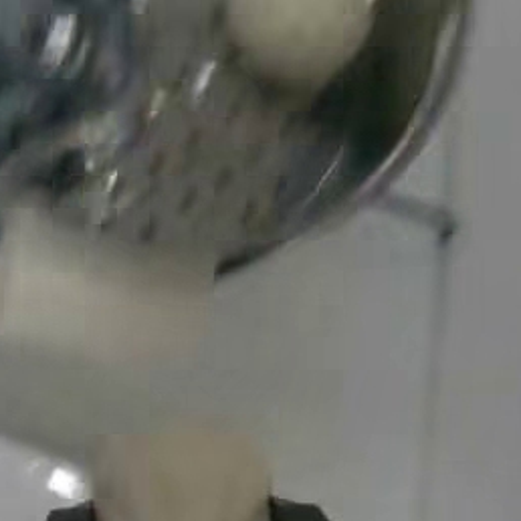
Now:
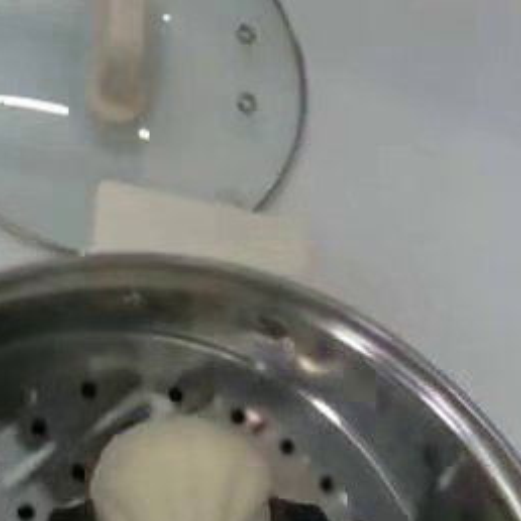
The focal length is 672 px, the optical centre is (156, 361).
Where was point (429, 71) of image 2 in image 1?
out of view
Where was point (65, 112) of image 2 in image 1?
out of view
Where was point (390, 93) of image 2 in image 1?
out of view
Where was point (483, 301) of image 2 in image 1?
out of view
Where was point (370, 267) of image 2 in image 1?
out of view
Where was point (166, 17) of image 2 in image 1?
out of view
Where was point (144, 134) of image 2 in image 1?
out of view
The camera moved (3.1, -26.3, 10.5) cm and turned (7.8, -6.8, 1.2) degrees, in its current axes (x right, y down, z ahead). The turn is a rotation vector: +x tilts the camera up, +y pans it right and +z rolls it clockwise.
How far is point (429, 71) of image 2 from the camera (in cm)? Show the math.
Same point in image 1: out of view, so can't triangulate
Estimated depth: about 49.9 cm
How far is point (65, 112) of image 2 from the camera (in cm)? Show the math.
Same point in image 1: out of view, so can't triangulate
Estimated depth: about 45.0 cm
